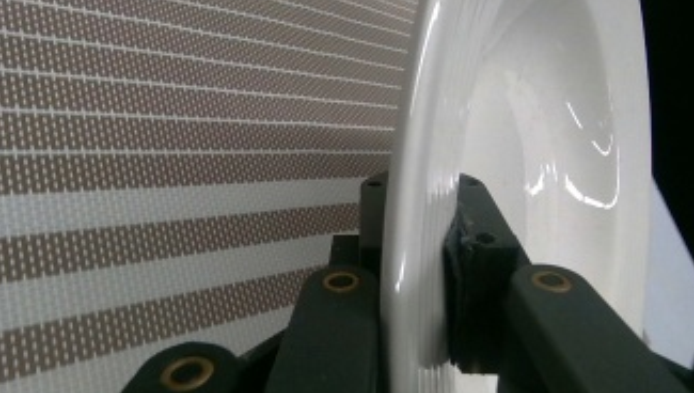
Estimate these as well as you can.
Need depth of the spot at x=62, y=351 from the camera. -> Close to 116 mm.
how far the spot at x=178, y=146 from the spot at x=45, y=218 -> It comes to 46 mm.
Is the spot at x=45, y=218 less than 64 mm out from the lens? -> no
From where the camera stands, is the spot at x=513, y=336 or the spot at x=573, y=174 closer? -> Pretty sure it's the spot at x=513, y=336.
whether the spot at x=641, y=206 is farther from the viewer than the spot at x=178, y=146 -> yes
Estimate how far the spot at x=443, y=52 lies from the spot at x=62, y=351 in the physical scene. -> Around 113 mm.
